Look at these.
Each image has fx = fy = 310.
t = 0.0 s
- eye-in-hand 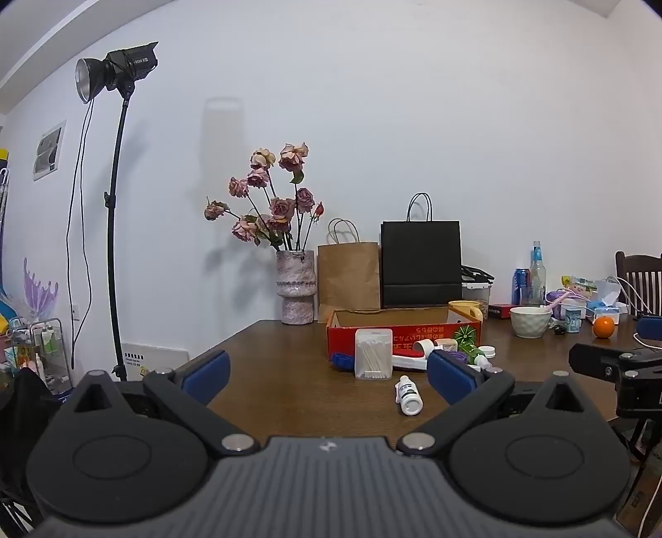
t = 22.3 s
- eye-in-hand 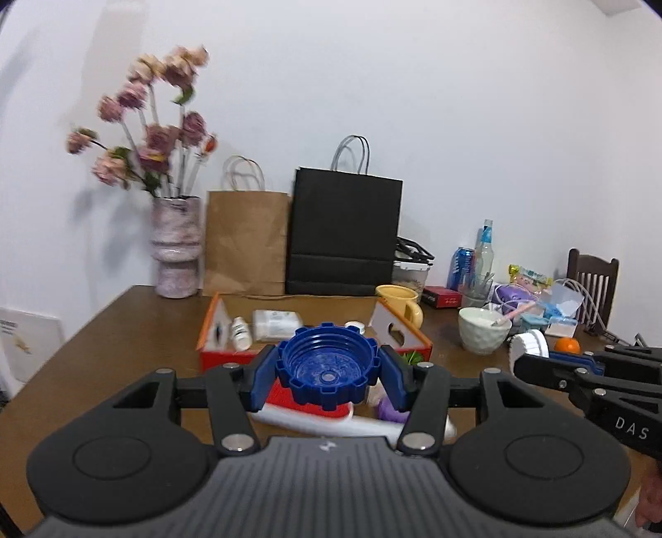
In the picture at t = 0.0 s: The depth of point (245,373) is 544 mm.
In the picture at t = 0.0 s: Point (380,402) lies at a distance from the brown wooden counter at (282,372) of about 213 mm.
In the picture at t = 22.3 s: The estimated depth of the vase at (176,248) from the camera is 644 mm.
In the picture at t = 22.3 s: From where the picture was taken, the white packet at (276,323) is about 533 mm away.
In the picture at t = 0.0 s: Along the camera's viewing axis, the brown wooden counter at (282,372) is 557 mm out.
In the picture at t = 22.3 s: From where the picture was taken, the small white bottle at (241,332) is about 508 mm away.
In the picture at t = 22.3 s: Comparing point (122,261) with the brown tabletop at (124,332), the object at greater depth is point (122,261).
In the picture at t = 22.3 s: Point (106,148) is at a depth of 638 mm.
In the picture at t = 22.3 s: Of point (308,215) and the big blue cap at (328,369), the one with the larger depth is point (308,215).
